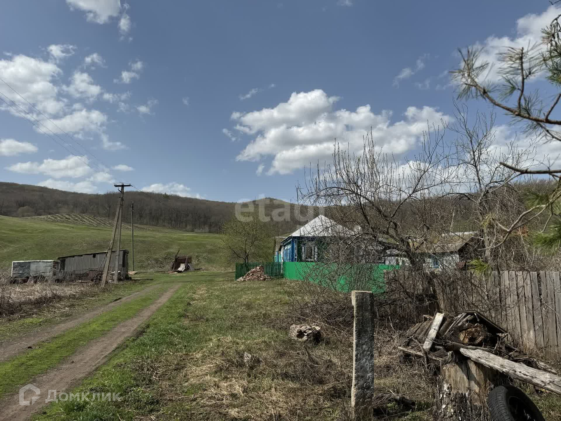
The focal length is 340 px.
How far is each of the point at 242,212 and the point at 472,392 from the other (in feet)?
131

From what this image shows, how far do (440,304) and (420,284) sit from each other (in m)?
0.53

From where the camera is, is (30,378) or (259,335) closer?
(30,378)

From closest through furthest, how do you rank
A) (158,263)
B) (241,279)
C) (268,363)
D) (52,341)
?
(268,363), (52,341), (241,279), (158,263)

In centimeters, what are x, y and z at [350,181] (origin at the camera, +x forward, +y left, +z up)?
(741, -154, 63)

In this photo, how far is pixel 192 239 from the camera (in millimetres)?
77875

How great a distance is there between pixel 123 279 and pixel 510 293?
2895cm

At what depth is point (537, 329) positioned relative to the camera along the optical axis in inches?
222

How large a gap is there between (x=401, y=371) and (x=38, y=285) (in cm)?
1615

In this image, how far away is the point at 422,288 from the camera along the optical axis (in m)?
7.12

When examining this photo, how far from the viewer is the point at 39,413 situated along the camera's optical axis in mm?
4219

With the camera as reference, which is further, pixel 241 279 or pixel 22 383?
pixel 241 279

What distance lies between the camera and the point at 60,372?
5785 millimetres

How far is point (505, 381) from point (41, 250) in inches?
2383

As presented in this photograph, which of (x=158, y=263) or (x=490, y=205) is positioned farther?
(x=158, y=263)

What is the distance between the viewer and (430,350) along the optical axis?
500 cm

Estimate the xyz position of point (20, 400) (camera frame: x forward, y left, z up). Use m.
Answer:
(4.62, 3.58, -2.62)

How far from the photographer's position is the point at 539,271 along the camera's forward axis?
654 centimetres

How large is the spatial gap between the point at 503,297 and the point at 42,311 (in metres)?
14.0

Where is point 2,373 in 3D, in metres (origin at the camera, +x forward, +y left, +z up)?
(5.66, 4.70, -2.75)

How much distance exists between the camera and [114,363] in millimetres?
6207

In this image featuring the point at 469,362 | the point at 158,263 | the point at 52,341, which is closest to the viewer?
the point at 469,362

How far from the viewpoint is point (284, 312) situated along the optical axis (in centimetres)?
1095
